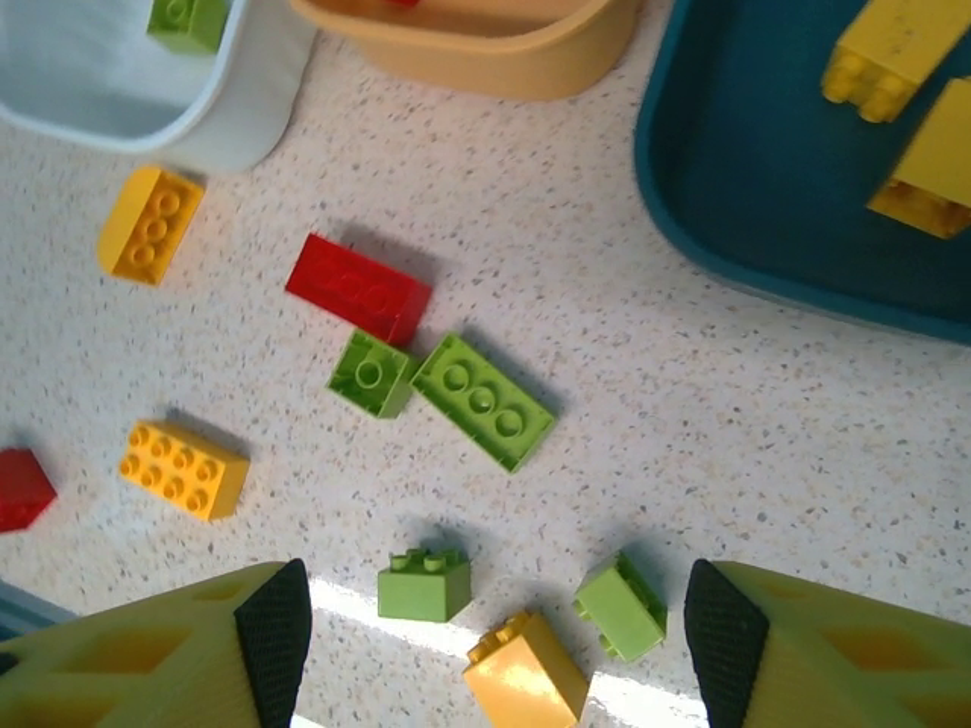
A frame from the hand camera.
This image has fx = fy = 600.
In a sideways sweep starting at the far right edge of the camera view, does the gripper line up with the red lego at pixel column 342, row 281 after or before its current spot? Answer: After
If the screen darkens row by row starting at the bottom, which of the small green lego at pixel column 427, row 587 or the red lego at pixel column 342, row 281 goes dark first? Answer: The small green lego
Someone faces the lens and wants the yellow lego at pixel column 157, row 203. Starting from the red lego at pixel column 342, row 281, which way should they reach, their left or right? Answer: Right
To help a person at the camera spot the small green lego at pixel column 427, row 587, should I tell them it's right or left of the yellow lego at pixel column 157, row 203? Answer: Right
